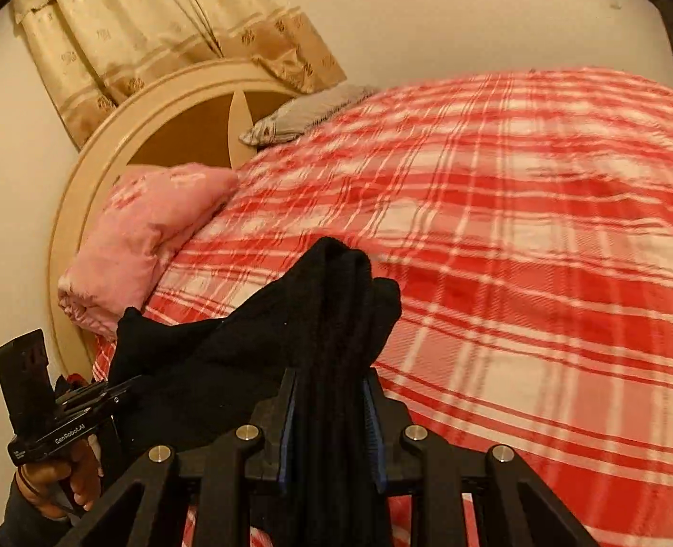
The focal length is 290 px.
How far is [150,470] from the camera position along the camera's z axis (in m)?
0.051

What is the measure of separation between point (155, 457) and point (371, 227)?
34.1 cm

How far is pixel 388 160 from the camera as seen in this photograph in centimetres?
49.7

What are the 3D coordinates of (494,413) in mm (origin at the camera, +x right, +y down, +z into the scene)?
(106, 90, 157)

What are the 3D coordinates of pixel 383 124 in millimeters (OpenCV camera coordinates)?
(126, -399, 704)

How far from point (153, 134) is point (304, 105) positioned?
0.645 meters

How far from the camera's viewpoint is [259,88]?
1163 mm

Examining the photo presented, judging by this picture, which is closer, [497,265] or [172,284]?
[497,265]

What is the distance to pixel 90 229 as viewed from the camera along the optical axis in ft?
2.384

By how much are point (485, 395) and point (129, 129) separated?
1.215 m

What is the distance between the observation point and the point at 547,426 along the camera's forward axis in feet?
0.430

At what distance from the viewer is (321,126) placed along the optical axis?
0.975 metres

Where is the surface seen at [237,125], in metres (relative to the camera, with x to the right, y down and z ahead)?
(-0.428, -0.661, 1.123)

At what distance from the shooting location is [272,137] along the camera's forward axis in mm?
1089

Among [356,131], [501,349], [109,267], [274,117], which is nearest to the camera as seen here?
[501,349]

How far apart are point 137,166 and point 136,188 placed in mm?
301

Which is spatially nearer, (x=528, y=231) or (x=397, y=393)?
(x=397, y=393)

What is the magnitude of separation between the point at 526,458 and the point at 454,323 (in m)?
0.122

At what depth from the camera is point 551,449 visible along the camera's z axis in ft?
0.391

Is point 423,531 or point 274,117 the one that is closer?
point 423,531

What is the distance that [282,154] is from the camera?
91.2cm

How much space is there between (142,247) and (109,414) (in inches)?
19.42

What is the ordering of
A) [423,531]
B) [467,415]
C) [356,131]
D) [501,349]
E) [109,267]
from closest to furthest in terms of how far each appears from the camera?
[423,531] < [467,415] < [501,349] < [109,267] < [356,131]
